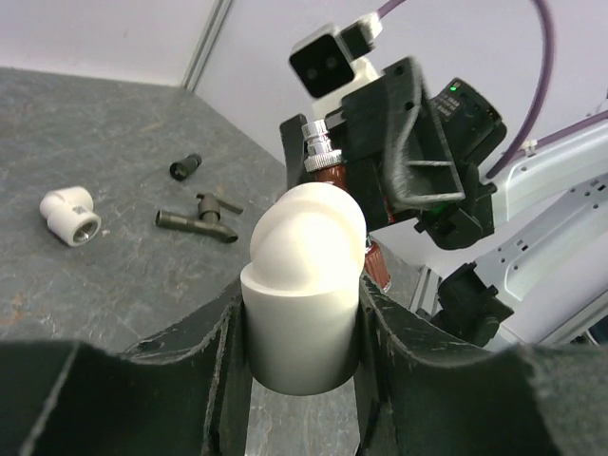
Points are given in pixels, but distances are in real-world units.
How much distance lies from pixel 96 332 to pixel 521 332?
31.80 inches

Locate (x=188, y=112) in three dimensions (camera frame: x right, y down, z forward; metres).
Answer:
(-0.257, -0.249, 0.790)

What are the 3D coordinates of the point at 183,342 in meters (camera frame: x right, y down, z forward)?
(-0.026, 0.024, 0.078)

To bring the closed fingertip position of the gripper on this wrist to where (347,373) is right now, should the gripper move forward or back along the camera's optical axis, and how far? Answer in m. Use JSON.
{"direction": "back", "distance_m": 0.039}

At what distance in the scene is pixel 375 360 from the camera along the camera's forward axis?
8.4cm

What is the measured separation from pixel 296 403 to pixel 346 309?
30.8 centimetres

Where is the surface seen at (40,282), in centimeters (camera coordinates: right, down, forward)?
(-23.5, 4.7, 32.1)

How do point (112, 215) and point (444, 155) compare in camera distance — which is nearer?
point (444, 155)

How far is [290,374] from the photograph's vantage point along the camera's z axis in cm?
10.5

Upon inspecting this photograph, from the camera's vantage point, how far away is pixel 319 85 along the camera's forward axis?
0.295 metres

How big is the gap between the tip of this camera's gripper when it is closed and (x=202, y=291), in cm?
29.8

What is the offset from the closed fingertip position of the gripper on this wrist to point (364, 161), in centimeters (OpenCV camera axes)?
(4.0, -6.6, 11.3)

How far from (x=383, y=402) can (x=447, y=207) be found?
0.290m

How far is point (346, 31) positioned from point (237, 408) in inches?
10.50

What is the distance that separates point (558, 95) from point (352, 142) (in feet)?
1.970

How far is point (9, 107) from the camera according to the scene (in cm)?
48.1

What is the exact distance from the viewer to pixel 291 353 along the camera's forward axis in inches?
4.01

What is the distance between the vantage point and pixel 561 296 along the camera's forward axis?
74.4 cm

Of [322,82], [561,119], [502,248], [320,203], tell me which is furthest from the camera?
[561,119]

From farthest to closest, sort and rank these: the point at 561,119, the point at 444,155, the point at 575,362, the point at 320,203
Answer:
the point at 561,119, the point at 444,155, the point at 320,203, the point at 575,362

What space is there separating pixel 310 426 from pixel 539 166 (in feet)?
1.099

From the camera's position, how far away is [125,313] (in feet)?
1.128

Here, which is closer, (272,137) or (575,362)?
(575,362)

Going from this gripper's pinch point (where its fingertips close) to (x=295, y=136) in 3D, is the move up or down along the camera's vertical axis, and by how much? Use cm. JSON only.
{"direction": "up", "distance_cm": 8.7}

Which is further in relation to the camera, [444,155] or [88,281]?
[88,281]

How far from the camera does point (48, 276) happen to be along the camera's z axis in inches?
12.97

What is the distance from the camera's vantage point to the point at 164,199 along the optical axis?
1.676 feet
